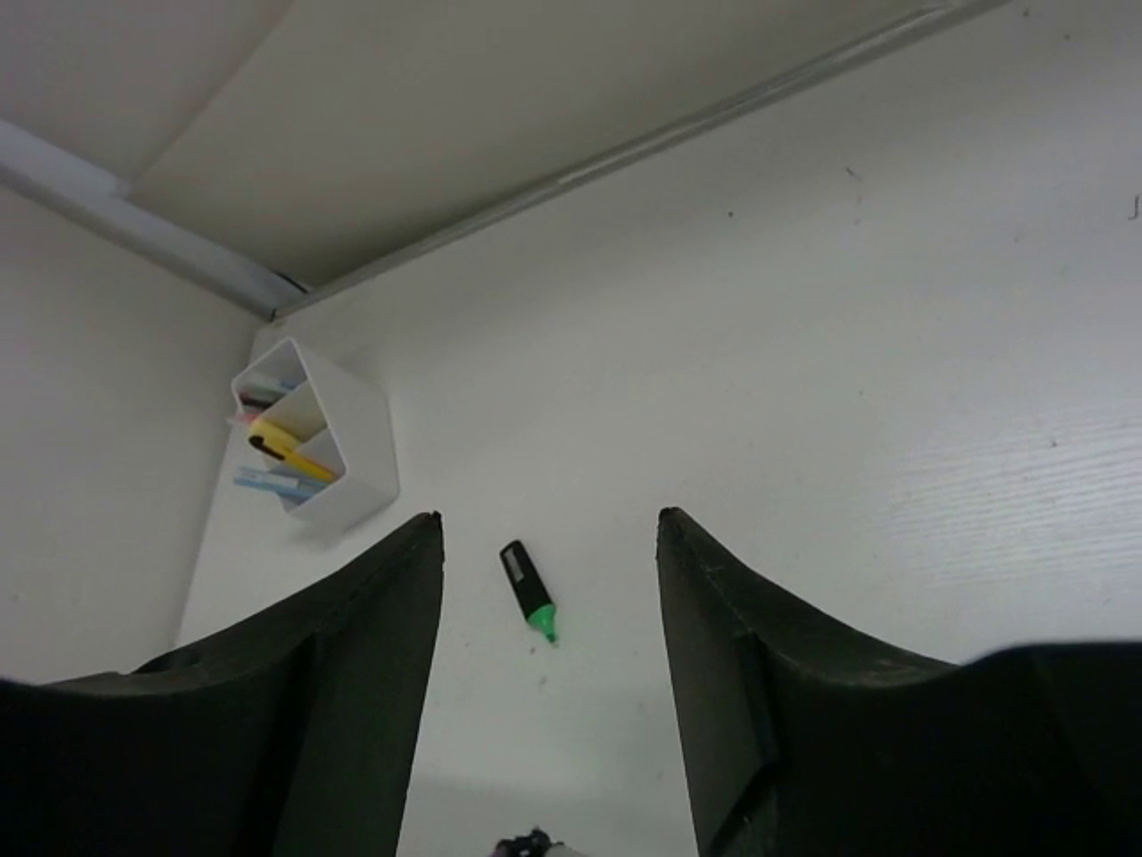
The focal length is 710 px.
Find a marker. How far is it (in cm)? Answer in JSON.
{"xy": [537, 606], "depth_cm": 57.0}
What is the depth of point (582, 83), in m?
0.697
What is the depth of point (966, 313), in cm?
49.4
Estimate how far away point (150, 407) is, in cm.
89.0
